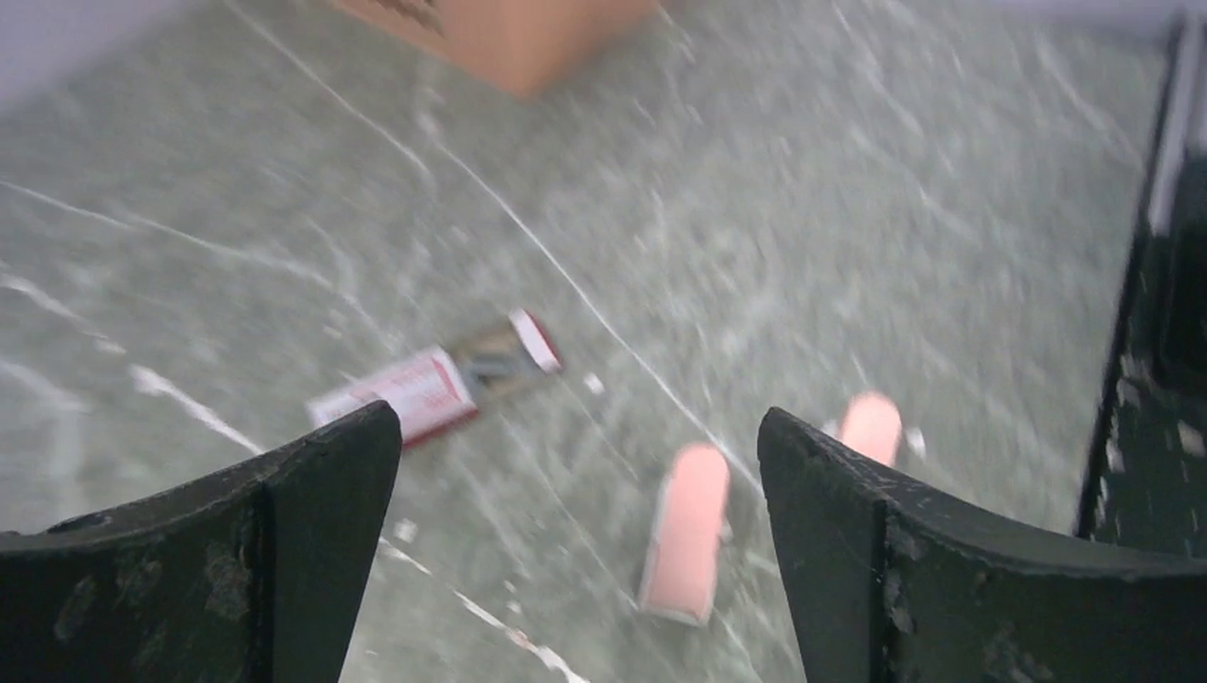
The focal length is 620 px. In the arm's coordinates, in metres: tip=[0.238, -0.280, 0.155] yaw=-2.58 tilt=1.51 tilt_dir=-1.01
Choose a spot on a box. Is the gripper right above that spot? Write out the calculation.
Box: at (429, 387)
Where the gripper would land: (589, 575)
Error right in the picture ~ -0.079 m
Error up in the picture ~ 0.083 m
Picture right, in the arm's axes = (cos(yaw), sin(yaw)) = (cos(-2.58), sin(-2.58)) = (-0.846, -0.533)
Picture up, in the arm's axes = (-sin(yaw), cos(yaw)) = (0.533, -0.846)
Move = error right * picture right + error up * picture up = -0.079 * (-0.846, -0.533) + 0.083 * (0.533, -0.846) = (0.111, -0.028) m
Goal = tip + move = (0.238, -0.280) + (0.111, -0.028) = (0.349, -0.308) m
Length of the move = sqrt(0.111**2 + (-0.028)**2) = 0.114 m
Lined up (within 0.02 m)? 0.114 >= 0.02, so no
